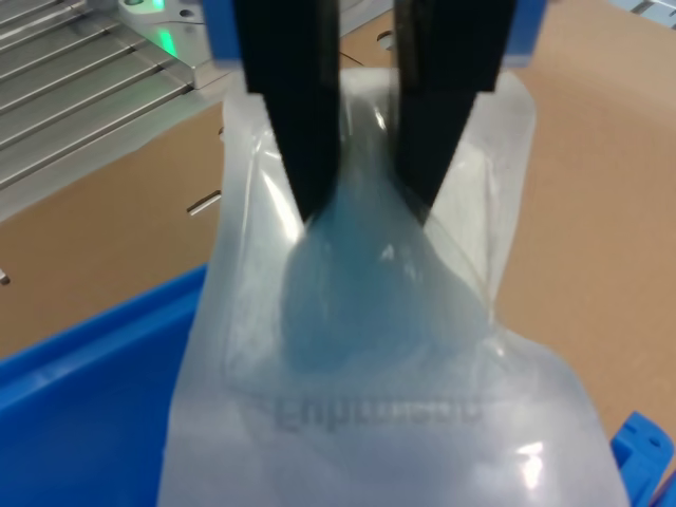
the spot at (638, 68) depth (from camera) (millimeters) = 530
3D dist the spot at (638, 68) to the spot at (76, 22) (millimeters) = 478
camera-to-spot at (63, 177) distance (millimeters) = 451
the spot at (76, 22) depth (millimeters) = 582
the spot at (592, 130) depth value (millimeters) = 480
